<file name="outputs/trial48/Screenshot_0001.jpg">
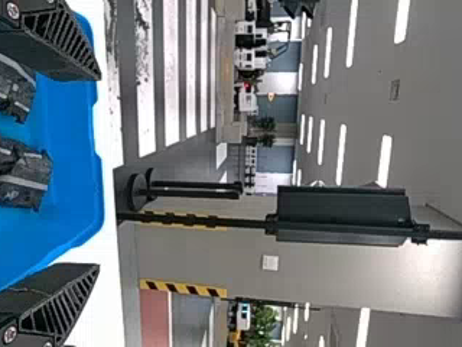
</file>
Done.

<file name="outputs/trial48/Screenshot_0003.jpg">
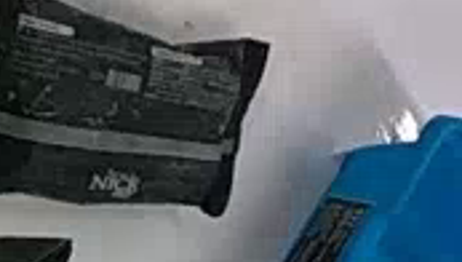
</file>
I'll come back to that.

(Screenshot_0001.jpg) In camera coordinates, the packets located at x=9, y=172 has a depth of 1.2 feet.
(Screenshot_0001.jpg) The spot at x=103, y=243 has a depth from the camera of 2.1 feet.
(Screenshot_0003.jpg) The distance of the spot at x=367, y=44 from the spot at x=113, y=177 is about 0.7 feet.
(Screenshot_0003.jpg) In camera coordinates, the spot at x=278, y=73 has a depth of 1.1 feet.
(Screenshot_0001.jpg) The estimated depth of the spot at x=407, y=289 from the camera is 8.2 feet.
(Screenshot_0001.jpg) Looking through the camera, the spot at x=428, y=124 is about 10.6 feet away.
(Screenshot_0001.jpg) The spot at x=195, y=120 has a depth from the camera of 15.5 feet.
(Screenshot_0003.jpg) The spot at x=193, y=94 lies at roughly 0.9 feet from the camera.
